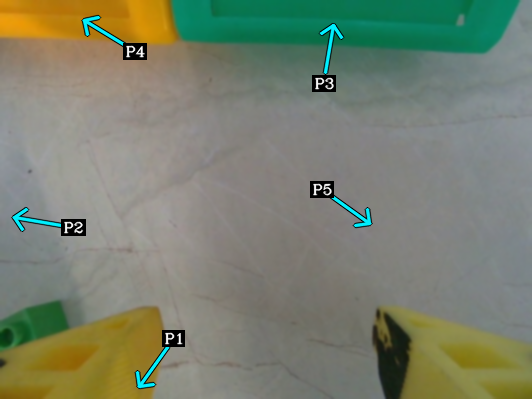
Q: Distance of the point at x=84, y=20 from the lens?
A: 128 millimeters
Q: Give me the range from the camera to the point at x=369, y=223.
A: 141 millimeters
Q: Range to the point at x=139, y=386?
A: 78 millimeters
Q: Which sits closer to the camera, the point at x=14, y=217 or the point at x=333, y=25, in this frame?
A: the point at x=333, y=25
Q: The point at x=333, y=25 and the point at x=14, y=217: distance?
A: 167 millimeters
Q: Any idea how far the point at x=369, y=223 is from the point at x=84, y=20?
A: 143 millimeters
